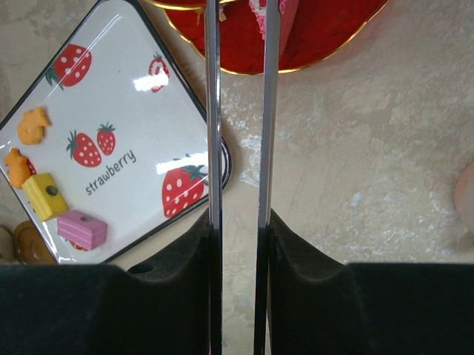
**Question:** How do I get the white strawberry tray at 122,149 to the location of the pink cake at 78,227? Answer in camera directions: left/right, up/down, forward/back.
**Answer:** Left by 2.8 in; down by 4.2 in; forward by 0.7 in

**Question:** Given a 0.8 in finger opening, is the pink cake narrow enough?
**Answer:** No

